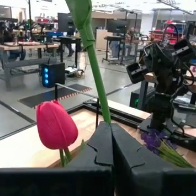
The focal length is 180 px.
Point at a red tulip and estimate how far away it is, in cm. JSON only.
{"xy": [57, 124], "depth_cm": 15.7}
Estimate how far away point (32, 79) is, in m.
4.258
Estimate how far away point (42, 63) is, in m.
3.718
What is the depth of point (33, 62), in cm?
359.3
